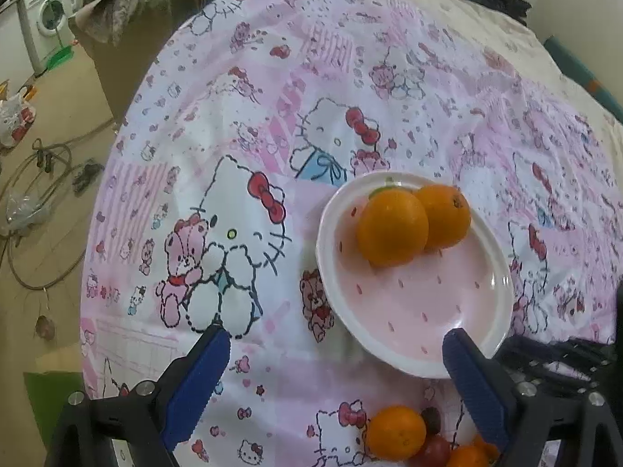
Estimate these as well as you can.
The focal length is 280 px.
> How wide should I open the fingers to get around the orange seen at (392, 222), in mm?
56 mm
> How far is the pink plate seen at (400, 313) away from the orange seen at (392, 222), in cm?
7.8 cm
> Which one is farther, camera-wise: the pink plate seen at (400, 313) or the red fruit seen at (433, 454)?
The pink plate
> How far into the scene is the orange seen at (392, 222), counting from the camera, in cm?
20.0 cm
